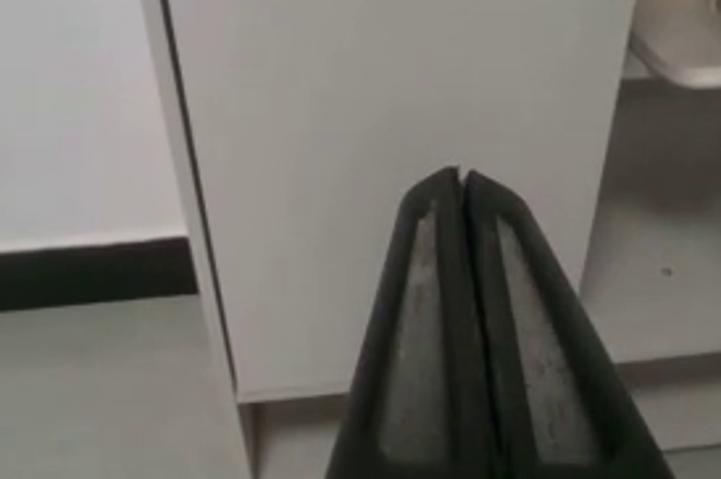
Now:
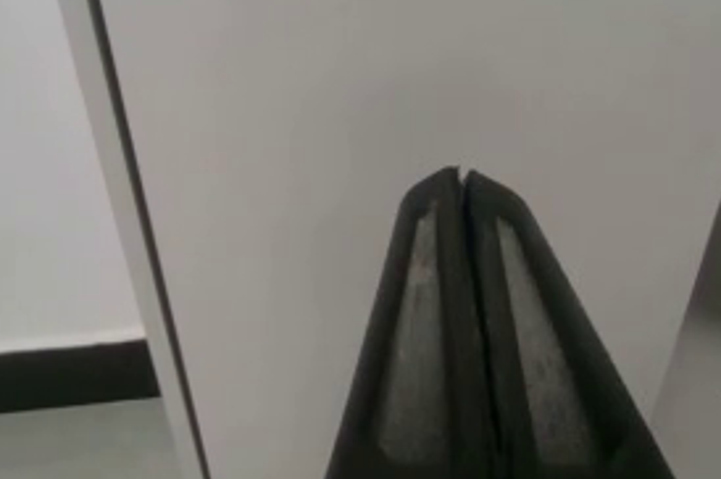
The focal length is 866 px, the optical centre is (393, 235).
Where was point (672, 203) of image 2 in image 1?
[588, 50]
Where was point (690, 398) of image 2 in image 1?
[633, 271]
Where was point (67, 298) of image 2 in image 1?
[96, 199]
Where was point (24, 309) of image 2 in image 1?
[60, 208]
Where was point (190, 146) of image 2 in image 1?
out of view
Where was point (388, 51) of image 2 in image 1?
out of view
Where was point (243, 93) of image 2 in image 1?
out of view
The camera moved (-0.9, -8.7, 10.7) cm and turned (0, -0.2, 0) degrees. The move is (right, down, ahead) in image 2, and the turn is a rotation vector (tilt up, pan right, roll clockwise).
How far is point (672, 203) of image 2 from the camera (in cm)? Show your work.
Match in image 1: (588, 50)
Lens distortion: small
Without the rotation = (588, 50) rotated by (0, 0.2, 0) degrees = (591, 50)
Shift in y = 50 - 203 = -153 px
Pixels from centre = 50 - 235 = -185 px
Depth = (focal length * move down - pixels from centre * move ahead) / shift = (866 * (-8.7) - (-185) * 10.7) / (-153) = (-7534.2 - (-1979.5)) / (-153) = -5554.7 / (-153) = 36.3 cm
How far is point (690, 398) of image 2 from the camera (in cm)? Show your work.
Match in image 1: (633, 271)
Lens distortion: small
Without the rotation = (633, 271) rotated by (0, 0.2, 0) degrees = (636, 271)
Shift in y = 271 - 398 = -127 px
Pixels from centre = 271 - 235 = 36 px
Depth = (focal length * move down - pixels from centre * move ahead) / shift = (866 * (-8.7) - 36 * 10.7) / (-127) = (-7534.2 - 385.2) / (-127) = -7919.4 / (-127) = 62.4 cm
